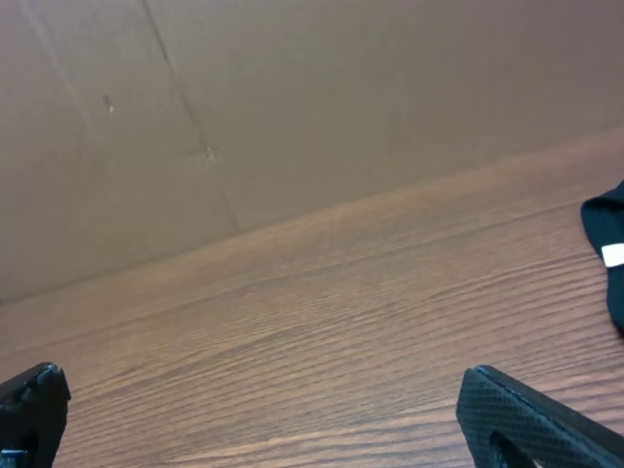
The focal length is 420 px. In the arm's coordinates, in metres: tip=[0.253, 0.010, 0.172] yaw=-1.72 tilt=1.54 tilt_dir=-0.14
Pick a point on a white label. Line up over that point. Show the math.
White label: pixel (620, 254)
Going straight down, the gripper lands: below the image
Error right in the image ~ 0.240 m
Error up in the image ~ 0.224 m
Image right, in the arm's axes = (cos(yaw), sin(yaw)) = (cos(-1.72), sin(-1.72)) = (-0.149, -0.989)
Image up, in the arm's axes = (-sin(yaw), cos(yaw)) = (0.989, -0.149)
Move = error right * image right + error up * image up = 0.240 * (-0.149, -0.989) + 0.224 * (0.989, -0.149) = (0.186, -0.271) m
Goal = tip + move = (0.253, 0.010) + (0.186, -0.271) = (0.439, -0.261) m
Distance to move = sqrt(0.186**2 + (-0.271)**2) = 0.329 m
Lined up already (within 0.02 m)? 0.329 >= 0.02, so no
